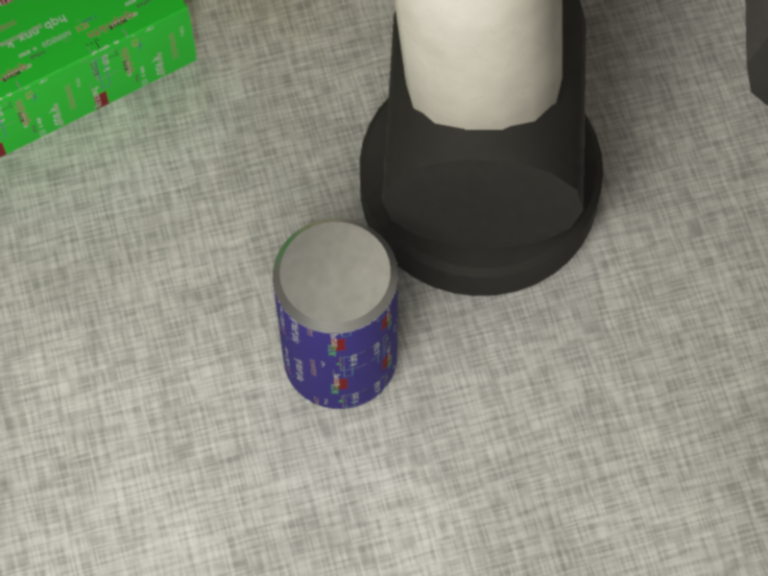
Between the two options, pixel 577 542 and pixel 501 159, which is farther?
pixel 577 542

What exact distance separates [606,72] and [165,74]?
27.2 centimetres

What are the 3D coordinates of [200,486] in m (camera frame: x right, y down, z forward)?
(-0.104, 0.112, 1.127)

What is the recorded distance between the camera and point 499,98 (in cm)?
101.7

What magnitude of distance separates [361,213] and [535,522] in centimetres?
21.6

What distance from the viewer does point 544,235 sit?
1.119 m

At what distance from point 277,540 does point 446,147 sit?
9.56 inches

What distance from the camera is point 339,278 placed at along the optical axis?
1.045m

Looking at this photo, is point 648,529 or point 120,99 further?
point 120,99

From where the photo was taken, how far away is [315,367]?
1.087 m

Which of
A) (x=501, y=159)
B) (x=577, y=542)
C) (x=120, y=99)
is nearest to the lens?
(x=501, y=159)

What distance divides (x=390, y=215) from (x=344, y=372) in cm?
9.1

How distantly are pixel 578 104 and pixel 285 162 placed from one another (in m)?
0.207

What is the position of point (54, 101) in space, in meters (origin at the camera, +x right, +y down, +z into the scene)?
(-0.196, -0.111, 1.190)

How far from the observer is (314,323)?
3.401ft

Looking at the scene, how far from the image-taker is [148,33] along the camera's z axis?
1183 mm

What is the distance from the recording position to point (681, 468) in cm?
113.1

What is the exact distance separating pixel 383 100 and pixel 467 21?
0.921ft

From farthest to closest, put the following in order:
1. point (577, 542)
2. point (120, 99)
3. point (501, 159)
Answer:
point (120, 99) > point (577, 542) > point (501, 159)

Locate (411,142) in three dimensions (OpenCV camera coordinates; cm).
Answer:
(1.5, -7.7, 106.4)

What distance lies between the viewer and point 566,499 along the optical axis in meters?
1.124

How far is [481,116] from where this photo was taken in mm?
1034
